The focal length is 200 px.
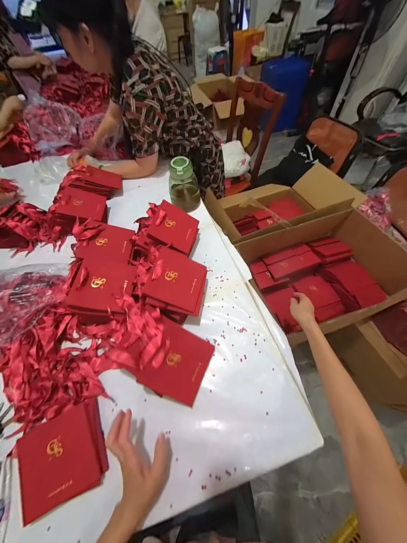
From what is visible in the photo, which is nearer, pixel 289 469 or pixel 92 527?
pixel 92 527

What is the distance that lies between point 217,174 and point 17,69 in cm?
203.7

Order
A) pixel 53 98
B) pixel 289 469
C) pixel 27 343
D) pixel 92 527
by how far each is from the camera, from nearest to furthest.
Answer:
1. pixel 92 527
2. pixel 27 343
3. pixel 289 469
4. pixel 53 98

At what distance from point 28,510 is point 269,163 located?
95.00 inches

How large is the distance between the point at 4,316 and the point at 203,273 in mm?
551

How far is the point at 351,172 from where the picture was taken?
212.5 centimetres

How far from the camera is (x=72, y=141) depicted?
103.5 cm

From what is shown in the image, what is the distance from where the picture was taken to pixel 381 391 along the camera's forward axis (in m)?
0.90

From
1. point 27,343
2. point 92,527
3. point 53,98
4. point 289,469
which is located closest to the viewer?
point 92,527

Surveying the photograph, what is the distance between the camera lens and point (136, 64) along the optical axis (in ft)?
2.12

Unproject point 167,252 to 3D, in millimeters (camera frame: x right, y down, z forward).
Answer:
(-99, -52, 535)

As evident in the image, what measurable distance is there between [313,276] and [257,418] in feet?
2.26

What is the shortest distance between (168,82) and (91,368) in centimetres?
99.6

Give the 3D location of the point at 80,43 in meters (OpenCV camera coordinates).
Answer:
(-0.376, -0.699, 0.598)

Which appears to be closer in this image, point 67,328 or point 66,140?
point 67,328

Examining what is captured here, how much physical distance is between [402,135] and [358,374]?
1.80 meters

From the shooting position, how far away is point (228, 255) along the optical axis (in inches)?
26.10

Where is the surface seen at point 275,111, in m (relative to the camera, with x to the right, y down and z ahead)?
(0.430, -0.961, 1.174)

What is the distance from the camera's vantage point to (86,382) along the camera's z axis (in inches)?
18.84

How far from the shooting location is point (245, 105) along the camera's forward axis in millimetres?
1299

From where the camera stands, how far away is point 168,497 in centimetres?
37.4

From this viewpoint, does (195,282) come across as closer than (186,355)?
No

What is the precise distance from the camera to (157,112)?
0.73 meters
